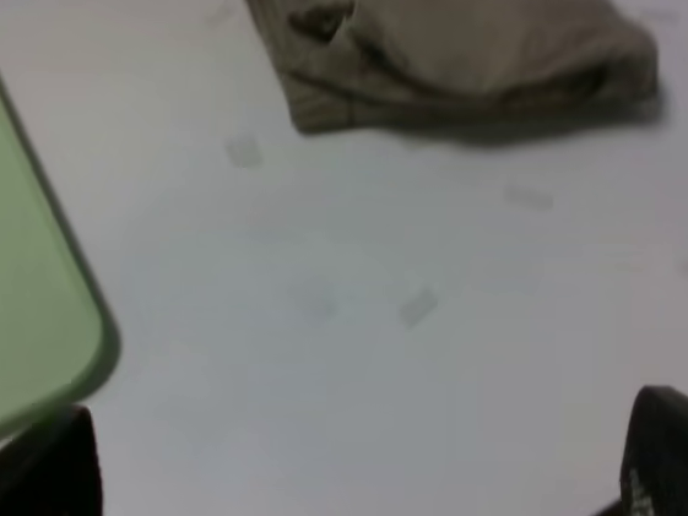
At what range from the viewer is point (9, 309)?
0.344 m

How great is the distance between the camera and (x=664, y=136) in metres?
0.424

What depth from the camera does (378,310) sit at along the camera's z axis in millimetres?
354

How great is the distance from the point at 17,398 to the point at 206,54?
23.3 centimetres

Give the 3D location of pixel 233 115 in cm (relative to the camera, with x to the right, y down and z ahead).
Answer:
(-6.3, -8.1, 42.4)

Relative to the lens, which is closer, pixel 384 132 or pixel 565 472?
pixel 565 472

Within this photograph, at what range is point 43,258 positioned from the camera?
0.361 m

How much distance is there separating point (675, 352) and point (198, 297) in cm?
22.2

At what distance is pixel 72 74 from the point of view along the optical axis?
0.440m

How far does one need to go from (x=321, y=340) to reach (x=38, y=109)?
0.218 m

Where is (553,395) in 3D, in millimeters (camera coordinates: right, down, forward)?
(92, 60, 332)

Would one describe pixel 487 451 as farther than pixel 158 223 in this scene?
No

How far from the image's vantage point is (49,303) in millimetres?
347

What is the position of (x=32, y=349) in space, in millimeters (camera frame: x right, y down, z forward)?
(-139, 41, 333)

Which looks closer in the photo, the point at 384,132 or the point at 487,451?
the point at 487,451

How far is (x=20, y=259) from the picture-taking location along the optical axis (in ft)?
1.184

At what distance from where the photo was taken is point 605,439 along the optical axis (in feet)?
1.052

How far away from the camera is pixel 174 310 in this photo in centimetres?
35.1

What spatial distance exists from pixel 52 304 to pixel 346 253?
0.465ft

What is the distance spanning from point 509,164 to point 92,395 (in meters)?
0.243

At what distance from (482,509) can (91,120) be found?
291 mm
